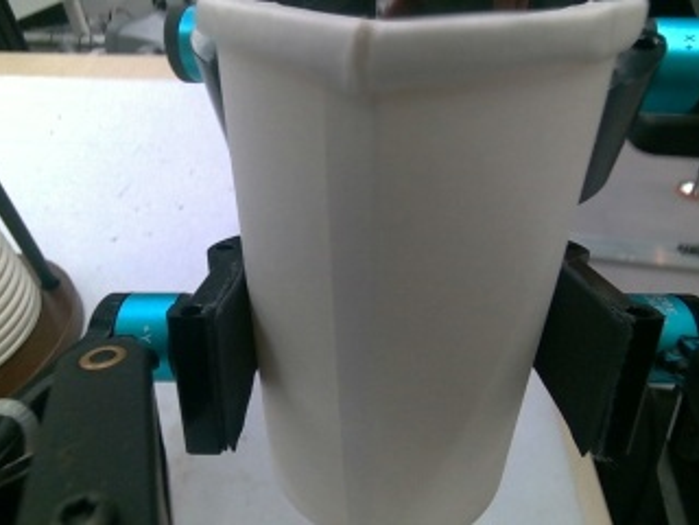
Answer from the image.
Measured from the camera, is the surface at (569, 307) farther than the surface at (577, 497)? Reply YES or NO. -> NO
how far away is the surface at (383, 130) from the camera in this shot
Report lengths in cm. Just the number. -> 5.4
Which has the lower depth value, the surface at (208, 230) or the surface at (9, 31)? -> surface at (208, 230)
In three-dimensional space, how far apart are the surface at (197, 344) and the surface at (577, 497), in cm? Just the number. -> 15.2
Please report the distance between the lens and the surface at (197, 344). Report lengths in cm. Just the number. -> 7.3
Estimate the distance from the camera to the surface at (654, 222). Report lengths in cm. Just the number. -> 128.6
